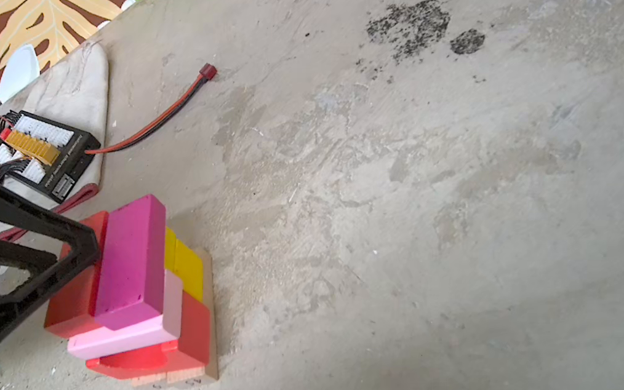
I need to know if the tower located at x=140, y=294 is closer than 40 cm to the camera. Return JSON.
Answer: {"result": true}
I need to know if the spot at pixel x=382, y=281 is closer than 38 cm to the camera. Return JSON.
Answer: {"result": true}
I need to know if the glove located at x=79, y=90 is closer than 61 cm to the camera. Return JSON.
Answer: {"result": true}
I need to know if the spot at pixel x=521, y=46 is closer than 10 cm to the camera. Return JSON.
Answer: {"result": false}
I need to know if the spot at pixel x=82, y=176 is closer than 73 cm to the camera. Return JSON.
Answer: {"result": true}
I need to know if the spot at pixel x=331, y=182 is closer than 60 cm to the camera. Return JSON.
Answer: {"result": true}
